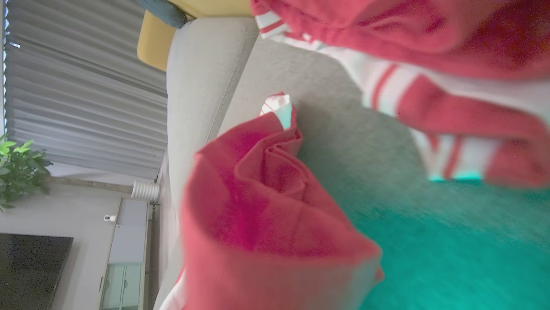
Input: Depth-wise, the point at (60, 82) or the point at (84, 277): which comes first?
Output: point at (84, 277)
Input: Depth-wise, the point at (55, 167) or the point at (405, 243): which comes first?
Output: point at (405, 243)
Input: Depth-wise, the point at (145, 131) or the point at (221, 79): which comes first?
Output: point at (221, 79)
Input: Compute the norm of the vector from the point at (84, 277) to the point at (55, 167). Measure in metres. A rough figure will do. Digits only.
Output: 1.9
Input: How much distance lies between the point at (398, 48) and the point at (145, 131), point to point (metres)? A rough figure will do. Digits only.
Output: 4.0
